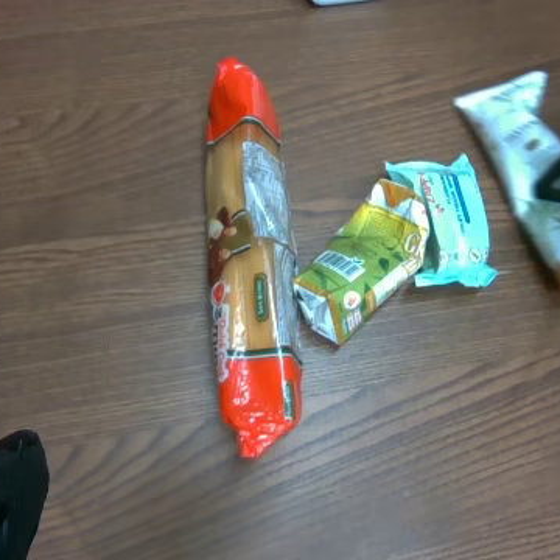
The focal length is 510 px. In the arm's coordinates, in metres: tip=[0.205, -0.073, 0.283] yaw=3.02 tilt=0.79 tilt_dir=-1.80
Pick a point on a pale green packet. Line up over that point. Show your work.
Pale green packet: pixel (444, 184)
Where the gripper would land: (258, 453)
Offset right in the picture: about 0.144 m
Offset up in the picture: about 0.208 m
Picture right, in the arm's axes = (cos(yaw), sin(yaw)) = (cos(3.02), sin(3.02)) = (-0.993, 0.121)
Picture up, in the arm's axes = (-sin(yaw), cos(yaw)) = (-0.121, -0.993)
Move = offset right * picture right + offset up * picture up = 0.144 * (-0.993, 0.121) + 0.208 * (-0.121, -0.993) = (-0.168, -0.189) m
New position = tip + move = (0.205, -0.073) + (-0.168, -0.189) = (0.037, -0.262) m
Distance to move = sqrt((-0.168)^2 + (-0.189)^2) = 0.253 m
Lined up before moving (within 0.02 m)? 0.253 >= 0.02, so no
